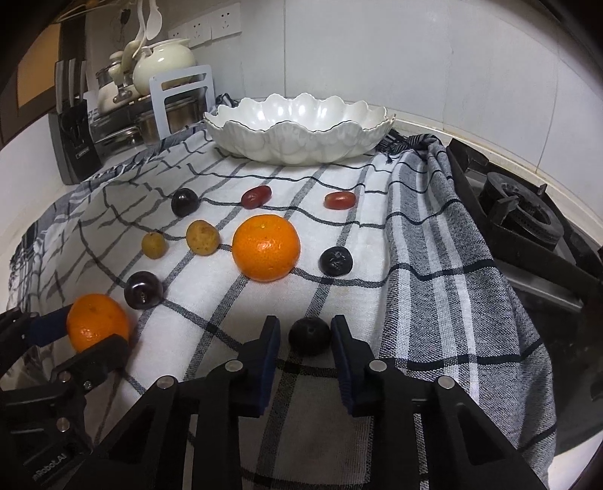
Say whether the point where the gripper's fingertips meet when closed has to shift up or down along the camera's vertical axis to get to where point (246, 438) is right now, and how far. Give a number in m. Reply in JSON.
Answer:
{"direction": "down", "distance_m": 0.050}

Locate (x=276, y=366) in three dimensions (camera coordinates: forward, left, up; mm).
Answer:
(113, 15, -57)

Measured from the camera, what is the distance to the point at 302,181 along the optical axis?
0.787ft

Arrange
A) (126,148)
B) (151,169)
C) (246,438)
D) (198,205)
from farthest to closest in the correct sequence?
1. (126,148)
2. (151,169)
3. (198,205)
4. (246,438)

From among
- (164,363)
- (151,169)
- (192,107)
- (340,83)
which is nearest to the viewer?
(164,363)

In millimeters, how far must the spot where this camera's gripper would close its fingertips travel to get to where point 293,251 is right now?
44

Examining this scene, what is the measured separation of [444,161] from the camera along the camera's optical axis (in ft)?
0.70

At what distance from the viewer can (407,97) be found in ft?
1.10

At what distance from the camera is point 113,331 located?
0.307ft

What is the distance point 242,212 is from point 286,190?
5.4 centimetres

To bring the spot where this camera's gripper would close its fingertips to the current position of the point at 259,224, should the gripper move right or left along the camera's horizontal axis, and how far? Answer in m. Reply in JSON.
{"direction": "left", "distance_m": 0.029}

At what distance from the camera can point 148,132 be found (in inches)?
15.24

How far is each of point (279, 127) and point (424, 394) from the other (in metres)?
0.23

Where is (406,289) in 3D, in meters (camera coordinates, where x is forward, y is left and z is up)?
(0.127, -0.060, -0.018)

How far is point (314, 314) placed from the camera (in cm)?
13.5

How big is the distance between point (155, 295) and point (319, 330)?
107 millimetres

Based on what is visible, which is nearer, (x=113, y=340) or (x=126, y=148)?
(x=113, y=340)

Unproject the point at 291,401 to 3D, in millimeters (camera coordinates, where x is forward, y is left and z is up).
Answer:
(99, 6, -71)

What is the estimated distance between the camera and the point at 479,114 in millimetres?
287

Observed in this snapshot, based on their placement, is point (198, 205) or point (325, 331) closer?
point (325, 331)

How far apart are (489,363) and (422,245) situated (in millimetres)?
105

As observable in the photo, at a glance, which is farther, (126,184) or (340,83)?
(340,83)

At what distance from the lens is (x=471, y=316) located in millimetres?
113

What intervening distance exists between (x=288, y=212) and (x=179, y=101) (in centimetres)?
42.7

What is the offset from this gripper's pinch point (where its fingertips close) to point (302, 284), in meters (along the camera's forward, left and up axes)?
(0.021, 0.003, 0.020)

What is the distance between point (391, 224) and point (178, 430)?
0.615 feet

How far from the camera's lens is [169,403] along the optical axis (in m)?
0.05
